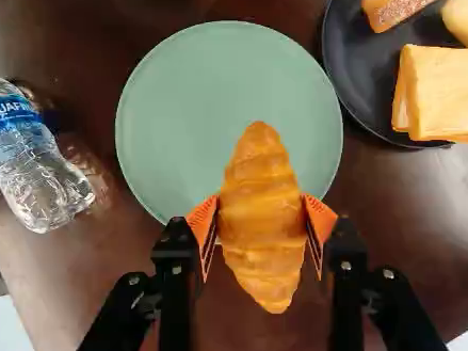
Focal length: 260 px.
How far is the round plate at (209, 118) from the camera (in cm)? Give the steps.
Real size ≈ 25.3 cm
Edge pixels: (116, 134), (337, 98)
Size in the image = √((337 - 116)² + (134 - 98)²) = 224 px
Distance = focal length · real size / size in the image = 260 · 25.3 / 224 = 29.4 cm
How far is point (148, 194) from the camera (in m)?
0.279
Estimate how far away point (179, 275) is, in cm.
12.2
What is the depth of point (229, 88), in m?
0.303
